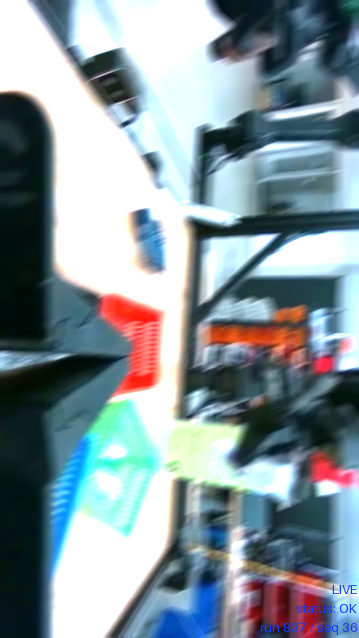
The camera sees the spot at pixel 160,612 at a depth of 3.13 m.
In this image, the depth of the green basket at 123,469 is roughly 0.48 m.
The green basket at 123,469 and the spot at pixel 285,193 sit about 4.94 m from each other.
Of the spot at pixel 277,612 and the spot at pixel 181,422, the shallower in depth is the spot at pixel 181,422.
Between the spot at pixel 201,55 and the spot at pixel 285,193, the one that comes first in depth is the spot at pixel 201,55.
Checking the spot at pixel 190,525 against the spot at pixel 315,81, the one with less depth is the spot at pixel 190,525.
